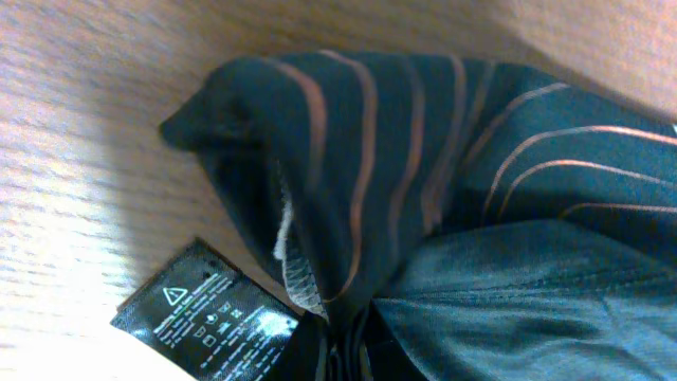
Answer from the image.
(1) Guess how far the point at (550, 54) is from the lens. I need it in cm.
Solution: around 8.6 centimeters
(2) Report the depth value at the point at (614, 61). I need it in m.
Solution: around 0.090 meters
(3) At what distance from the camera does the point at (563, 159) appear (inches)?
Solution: around 4.1 inches
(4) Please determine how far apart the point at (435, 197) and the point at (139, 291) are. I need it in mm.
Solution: around 83 millimeters
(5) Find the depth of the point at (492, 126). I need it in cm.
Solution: around 9.8 centimeters
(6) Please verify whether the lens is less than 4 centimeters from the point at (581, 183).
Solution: nope
